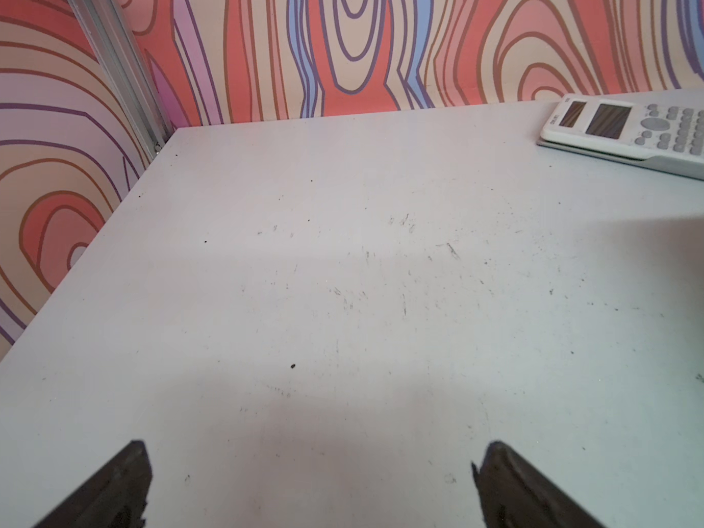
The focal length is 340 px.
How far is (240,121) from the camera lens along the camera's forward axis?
1.463ft

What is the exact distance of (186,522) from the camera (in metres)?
0.151

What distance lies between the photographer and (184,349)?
0.212 meters

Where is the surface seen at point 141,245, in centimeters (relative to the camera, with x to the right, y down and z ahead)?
(-18.7, -1.5, 28.4)

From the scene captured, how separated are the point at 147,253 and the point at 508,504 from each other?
294 millimetres

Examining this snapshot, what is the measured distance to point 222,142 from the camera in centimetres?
39.1

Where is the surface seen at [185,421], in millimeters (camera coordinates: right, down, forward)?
(-93, 83, 181)

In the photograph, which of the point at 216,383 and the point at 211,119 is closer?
the point at 216,383

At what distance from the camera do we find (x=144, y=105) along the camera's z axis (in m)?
0.411

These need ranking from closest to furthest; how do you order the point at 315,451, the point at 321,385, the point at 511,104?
the point at 315,451, the point at 321,385, the point at 511,104

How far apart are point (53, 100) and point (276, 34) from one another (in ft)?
0.788

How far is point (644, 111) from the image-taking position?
324 millimetres

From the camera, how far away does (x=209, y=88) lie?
0.420m

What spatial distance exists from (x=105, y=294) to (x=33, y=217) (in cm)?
12.2

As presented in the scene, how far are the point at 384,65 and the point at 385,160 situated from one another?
135 millimetres

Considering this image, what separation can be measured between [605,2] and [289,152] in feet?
1.088

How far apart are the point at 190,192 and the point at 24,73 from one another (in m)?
0.173

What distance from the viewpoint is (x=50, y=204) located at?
299mm

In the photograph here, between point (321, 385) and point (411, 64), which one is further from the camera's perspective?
point (411, 64)

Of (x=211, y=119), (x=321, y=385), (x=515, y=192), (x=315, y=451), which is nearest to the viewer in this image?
(x=315, y=451)

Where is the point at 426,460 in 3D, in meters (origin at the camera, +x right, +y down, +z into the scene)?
(0.034, 0.087, 0.166)

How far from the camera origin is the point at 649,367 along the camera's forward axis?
19.1 centimetres

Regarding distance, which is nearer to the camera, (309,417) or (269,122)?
(309,417)
